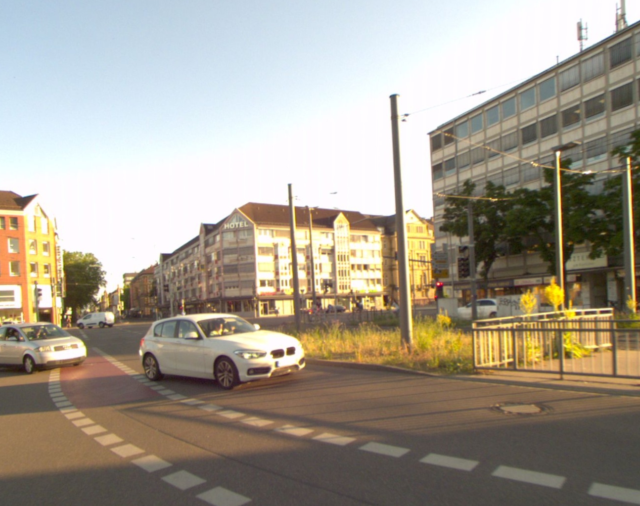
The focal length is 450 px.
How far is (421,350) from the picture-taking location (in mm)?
10838

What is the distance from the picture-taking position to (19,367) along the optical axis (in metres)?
12.6

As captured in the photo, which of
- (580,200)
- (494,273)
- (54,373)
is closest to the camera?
(54,373)

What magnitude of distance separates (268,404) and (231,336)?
2829 mm

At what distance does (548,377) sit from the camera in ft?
23.7

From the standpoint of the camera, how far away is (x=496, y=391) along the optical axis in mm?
6816

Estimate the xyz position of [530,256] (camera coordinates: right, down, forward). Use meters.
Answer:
(18.03, 0.62, 40.33)

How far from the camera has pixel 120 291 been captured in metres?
73.8

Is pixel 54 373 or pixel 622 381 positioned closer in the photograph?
pixel 622 381

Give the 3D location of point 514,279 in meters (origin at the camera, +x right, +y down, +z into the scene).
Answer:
(16.53, 2.54, 39.76)

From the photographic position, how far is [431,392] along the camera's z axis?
7.04 meters

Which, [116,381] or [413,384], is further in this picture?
[116,381]

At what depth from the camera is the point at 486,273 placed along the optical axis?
3886 cm

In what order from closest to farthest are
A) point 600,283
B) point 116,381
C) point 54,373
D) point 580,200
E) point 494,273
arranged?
point 116,381 → point 54,373 → point 580,200 → point 600,283 → point 494,273

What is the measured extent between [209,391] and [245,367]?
57.9 inches

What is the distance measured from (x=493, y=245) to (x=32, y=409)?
124 feet

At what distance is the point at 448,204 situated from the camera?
161 ft

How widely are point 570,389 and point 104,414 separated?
752cm

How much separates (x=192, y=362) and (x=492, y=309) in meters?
21.2

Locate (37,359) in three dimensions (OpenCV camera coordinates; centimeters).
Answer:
(-821, 309, 1227)

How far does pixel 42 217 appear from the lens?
65651 millimetres

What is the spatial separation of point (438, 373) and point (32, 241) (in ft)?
239

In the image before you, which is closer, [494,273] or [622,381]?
[622,381]
